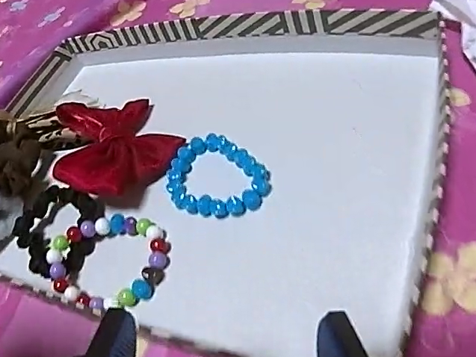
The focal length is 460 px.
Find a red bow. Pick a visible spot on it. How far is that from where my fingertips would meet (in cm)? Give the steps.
Where the fingertips would meet: at (224, 329), depth: about 12.9 cm
Red bow: at (123, 159), depth: about 27.8 cm
Ahead = object depth - fingertip depth = 27.8 - 12.9 = 14.9 cm
Right of the fingertips: about -6.1 cm
Down from the fingertips: about -6.4 cm
Straight-line distance = sqrt(ahead^2 + right^2 + down^2) = sqrt(14.9^2 + (-6.1)^2 + (-6.4)^2) = 17.3 cm
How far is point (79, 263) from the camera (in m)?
0.265
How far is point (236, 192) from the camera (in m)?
0.260
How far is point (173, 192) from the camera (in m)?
0.270
